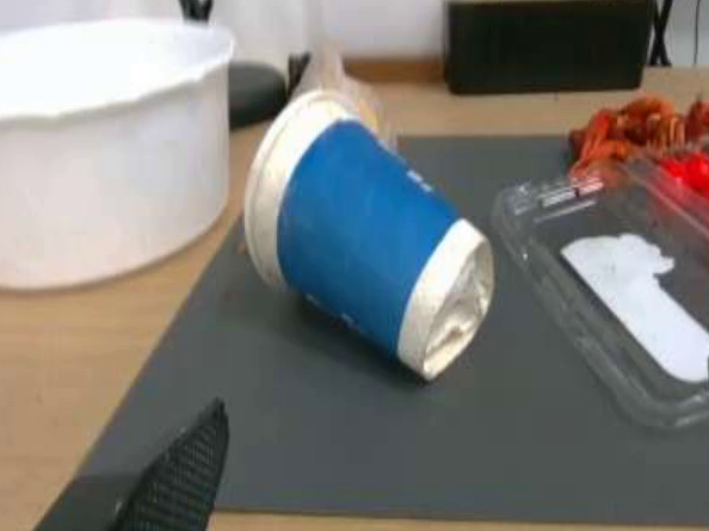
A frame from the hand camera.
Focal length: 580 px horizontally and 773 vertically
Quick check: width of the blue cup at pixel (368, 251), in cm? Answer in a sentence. The width across the blue cup at pixel (368, 251) works out to 8.8cm.
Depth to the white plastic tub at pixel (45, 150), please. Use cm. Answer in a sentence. From the viewpoint of this photo, the white plastic tub at pixel (45, 150) is 31.8cm away.
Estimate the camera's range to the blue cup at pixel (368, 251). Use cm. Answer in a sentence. From the viewpoint of this photo, the blue cup at pixel (368, 251) is 27.5cm away.
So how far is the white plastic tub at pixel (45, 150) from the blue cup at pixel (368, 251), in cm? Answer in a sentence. The vector from the white plastic tub at pixel (45, 150) to the blue cup at pixel (368, 251) has a length of 19.2cm.
